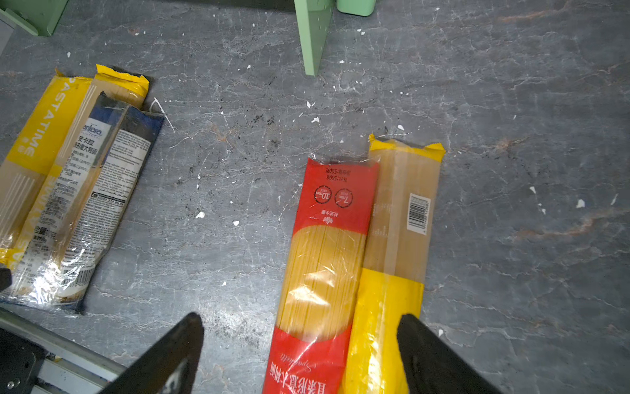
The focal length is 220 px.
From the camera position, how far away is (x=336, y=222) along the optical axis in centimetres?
24.3

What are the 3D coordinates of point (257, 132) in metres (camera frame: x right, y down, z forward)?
(-0.064, -0.084, 0.308)

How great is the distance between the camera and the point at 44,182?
31.3 centimetres

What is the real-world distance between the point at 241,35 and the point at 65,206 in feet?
1.06

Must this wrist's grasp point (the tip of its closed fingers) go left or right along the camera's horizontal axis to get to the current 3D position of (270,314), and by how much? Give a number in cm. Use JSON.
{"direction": "left", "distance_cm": 4.0}

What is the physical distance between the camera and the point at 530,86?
27.6cm

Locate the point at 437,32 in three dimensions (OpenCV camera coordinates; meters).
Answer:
(0.186, -0.212, 0.304)

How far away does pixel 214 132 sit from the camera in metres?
0.32

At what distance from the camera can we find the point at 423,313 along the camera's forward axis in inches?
9.65

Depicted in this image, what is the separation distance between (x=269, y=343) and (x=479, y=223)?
0.908 feet

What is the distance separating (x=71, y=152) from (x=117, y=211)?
9.0 centimetres

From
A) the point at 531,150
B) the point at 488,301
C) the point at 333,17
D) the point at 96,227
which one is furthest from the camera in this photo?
the point at 333,17

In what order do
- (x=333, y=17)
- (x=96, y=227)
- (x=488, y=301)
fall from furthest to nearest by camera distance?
1. (x=333, y=17)
2. (x=96, y=227)
3. (x=488, y=301)

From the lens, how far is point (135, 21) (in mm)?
375

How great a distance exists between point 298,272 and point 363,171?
0.418 ft

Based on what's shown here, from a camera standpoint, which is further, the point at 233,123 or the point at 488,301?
the point at 233,123

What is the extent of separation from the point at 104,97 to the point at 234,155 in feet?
0.63

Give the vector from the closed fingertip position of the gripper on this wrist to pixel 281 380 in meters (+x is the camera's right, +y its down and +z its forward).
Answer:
(-0.022, 0.116, 0.120)

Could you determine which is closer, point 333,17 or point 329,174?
point 329,174

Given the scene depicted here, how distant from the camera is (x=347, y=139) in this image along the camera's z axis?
29.1 centimetres

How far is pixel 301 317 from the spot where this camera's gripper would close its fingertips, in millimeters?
149

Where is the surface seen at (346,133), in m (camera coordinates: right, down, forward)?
(0.056, -0.079, 0.293)

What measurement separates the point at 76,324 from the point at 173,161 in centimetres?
23.4

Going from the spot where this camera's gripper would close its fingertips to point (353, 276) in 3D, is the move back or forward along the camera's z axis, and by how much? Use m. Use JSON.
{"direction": "forward", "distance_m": 0.135}

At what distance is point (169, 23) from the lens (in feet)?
1.20

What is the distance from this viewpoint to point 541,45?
0.934ft
